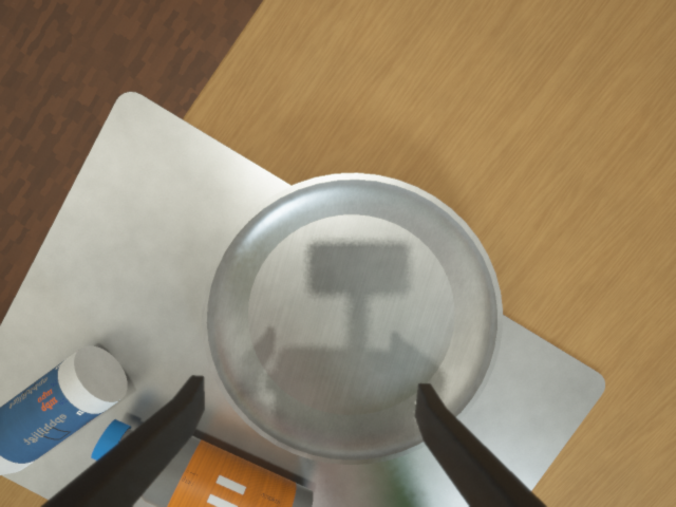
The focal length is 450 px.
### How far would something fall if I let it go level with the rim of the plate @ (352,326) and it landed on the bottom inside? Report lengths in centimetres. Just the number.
2

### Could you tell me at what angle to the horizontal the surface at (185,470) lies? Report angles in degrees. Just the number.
43

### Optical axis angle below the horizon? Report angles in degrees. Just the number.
82

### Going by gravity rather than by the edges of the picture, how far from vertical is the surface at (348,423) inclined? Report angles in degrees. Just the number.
70

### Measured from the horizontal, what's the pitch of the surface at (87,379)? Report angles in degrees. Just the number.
89

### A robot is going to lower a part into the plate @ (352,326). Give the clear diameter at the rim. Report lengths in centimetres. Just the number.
22

